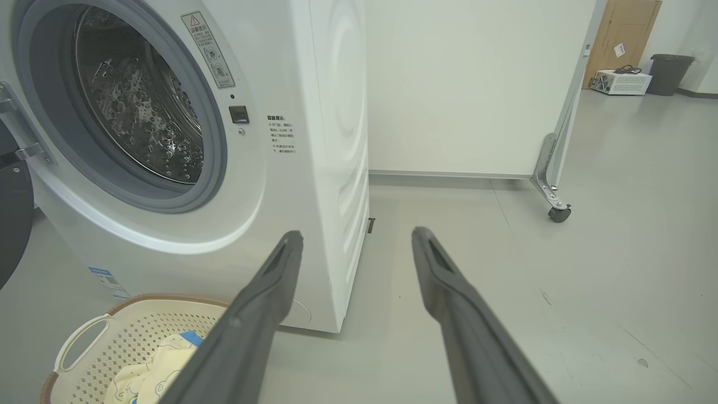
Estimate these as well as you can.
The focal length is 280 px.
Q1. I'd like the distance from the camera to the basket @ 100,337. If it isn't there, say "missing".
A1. approximately 48.2 cm

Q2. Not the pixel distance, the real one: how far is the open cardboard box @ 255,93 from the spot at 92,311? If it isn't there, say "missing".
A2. missing

